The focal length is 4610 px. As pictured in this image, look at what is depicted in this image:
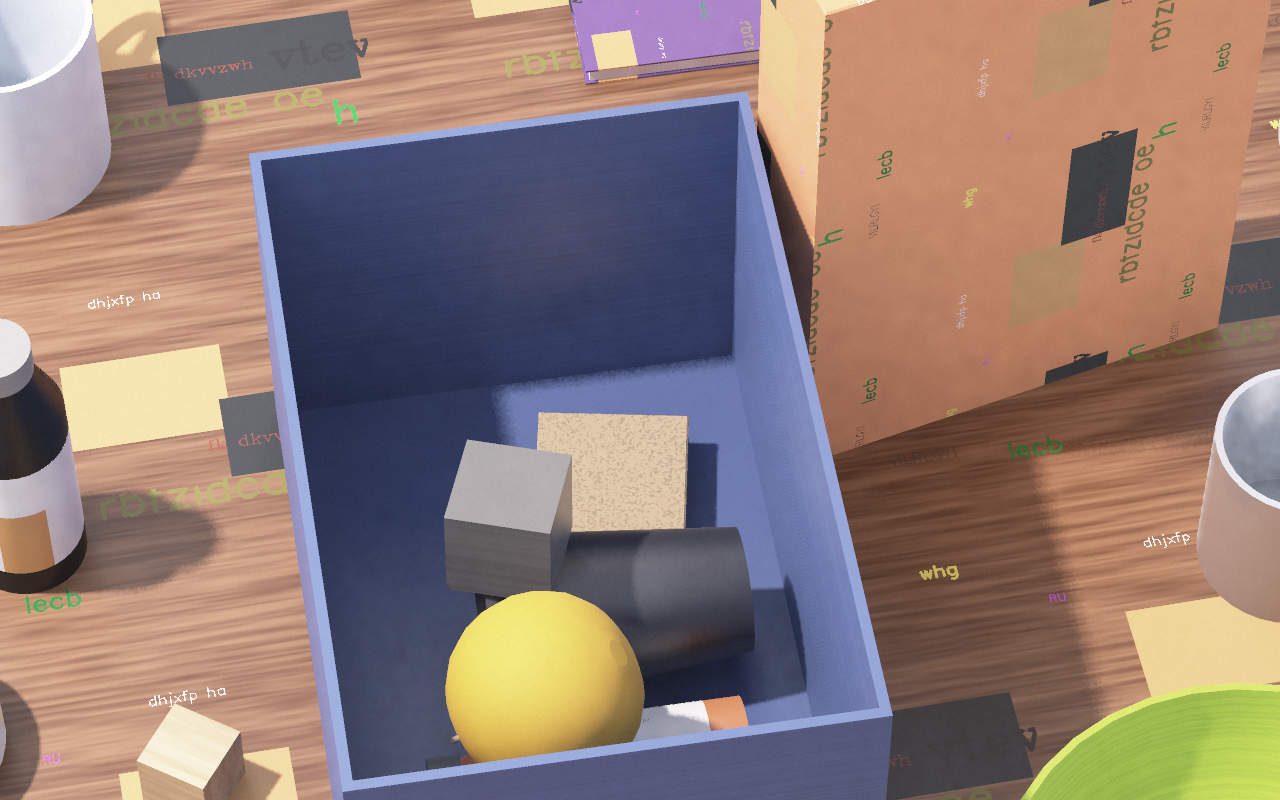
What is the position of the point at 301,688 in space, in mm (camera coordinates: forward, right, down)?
(1874, -138, 117)

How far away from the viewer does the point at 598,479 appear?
1.906 meters

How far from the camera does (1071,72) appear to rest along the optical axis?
1800 millimetres

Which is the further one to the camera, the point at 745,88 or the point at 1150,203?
the point at 745,88

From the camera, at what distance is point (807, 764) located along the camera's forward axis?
1681 millimetres

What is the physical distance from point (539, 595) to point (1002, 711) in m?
0.237

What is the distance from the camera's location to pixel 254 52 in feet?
6.819

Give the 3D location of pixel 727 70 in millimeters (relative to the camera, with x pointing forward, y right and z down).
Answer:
(2072, 39, -148)

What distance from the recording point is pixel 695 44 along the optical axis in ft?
6.788

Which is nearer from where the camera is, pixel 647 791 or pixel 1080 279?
pixel 647 791

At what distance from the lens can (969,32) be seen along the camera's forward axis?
69.08 inches

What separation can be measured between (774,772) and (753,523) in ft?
0.827

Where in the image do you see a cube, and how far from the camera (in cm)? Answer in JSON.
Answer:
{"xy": [191, 759], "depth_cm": 181.8}

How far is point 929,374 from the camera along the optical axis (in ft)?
6.314

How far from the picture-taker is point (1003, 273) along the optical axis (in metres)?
1.889

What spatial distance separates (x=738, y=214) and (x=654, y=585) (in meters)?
0.166

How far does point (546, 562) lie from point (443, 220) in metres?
0.164

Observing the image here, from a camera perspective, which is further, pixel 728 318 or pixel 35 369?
pixel 728 318
